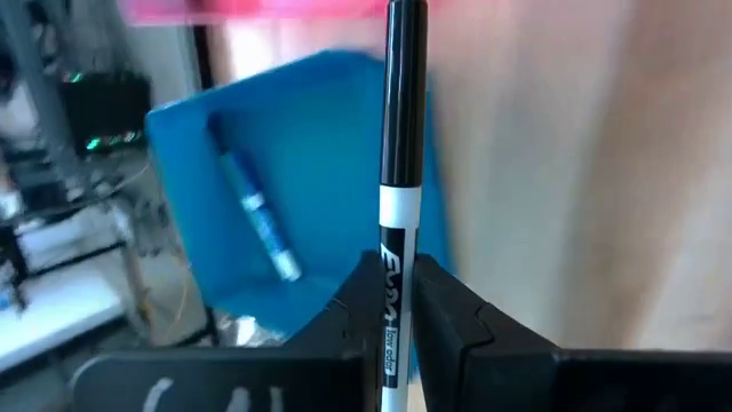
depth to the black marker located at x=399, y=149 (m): 0.089
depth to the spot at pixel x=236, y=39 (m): 0.310
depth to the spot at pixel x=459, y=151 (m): 0.213
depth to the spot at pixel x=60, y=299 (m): 3.743
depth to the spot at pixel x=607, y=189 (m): 0.171
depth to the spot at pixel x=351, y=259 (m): 0.305
